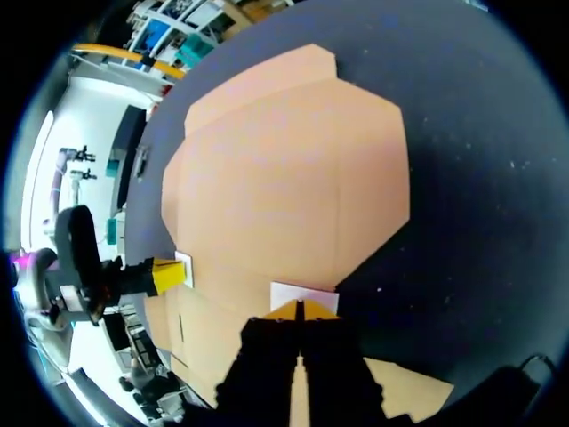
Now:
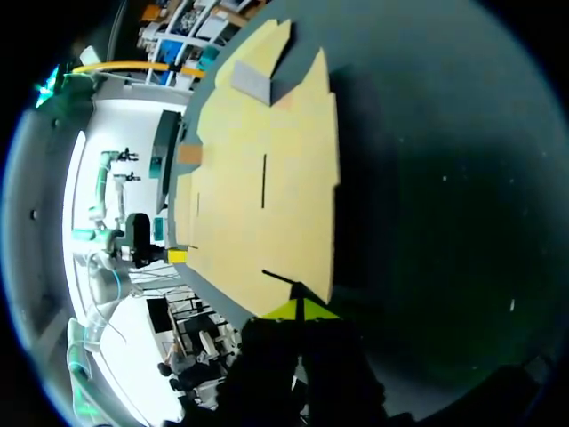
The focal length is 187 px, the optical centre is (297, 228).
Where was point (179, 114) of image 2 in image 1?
[144, 112]
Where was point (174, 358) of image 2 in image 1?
[134, 372]
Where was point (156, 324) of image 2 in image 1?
[114, 341]
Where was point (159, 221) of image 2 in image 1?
[112, 222]
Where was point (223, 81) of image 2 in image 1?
[203, 140]
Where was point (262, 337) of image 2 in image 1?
on the gripper
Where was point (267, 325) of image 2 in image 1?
on the gripper
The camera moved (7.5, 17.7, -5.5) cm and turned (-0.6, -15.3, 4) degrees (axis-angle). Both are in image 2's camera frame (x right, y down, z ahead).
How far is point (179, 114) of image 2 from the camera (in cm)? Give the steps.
In image 1: (144, 112)
Lens distortion: too large to triangulate
Depth by eye ≈ 104.0 cm
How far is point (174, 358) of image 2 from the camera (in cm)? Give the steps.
In image 1: (134, 372)
Lens distortion: too large to triangulate
Depth by eye ≈ 159.0 cm
